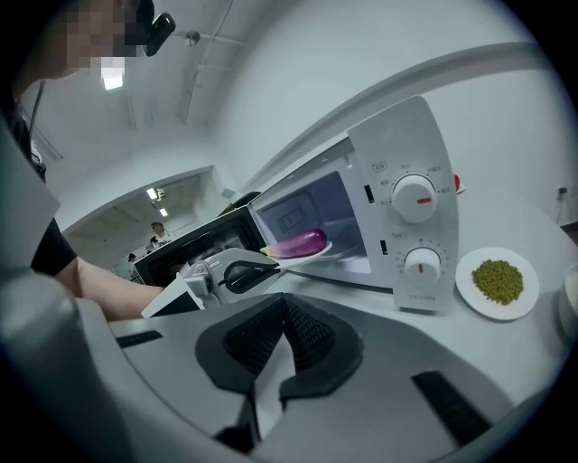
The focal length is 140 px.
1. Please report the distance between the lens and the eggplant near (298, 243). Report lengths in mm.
249mm.
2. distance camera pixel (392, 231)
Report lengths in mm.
It's about 126mm away.
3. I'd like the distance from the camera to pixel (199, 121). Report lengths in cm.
Approximately 200.1cm.
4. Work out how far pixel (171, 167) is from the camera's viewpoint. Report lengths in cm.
Approximately 171.4cm.
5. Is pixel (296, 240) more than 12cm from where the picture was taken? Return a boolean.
True
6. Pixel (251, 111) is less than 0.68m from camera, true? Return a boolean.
False
